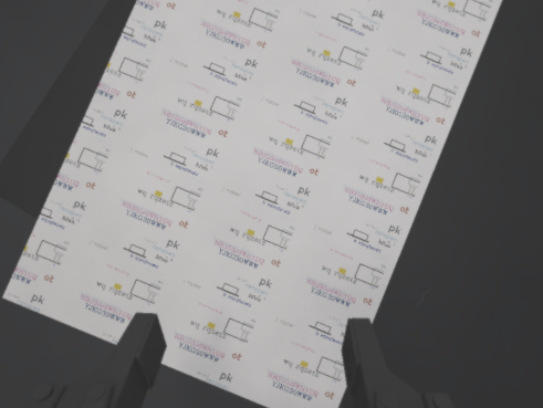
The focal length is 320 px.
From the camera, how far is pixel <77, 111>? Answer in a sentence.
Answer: It's about 203mm away.
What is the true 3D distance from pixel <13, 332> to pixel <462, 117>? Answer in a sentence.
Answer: It comes to 303mm.
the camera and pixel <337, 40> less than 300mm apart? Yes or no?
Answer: Yes.
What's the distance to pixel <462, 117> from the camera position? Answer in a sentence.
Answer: I'd say 201mm.
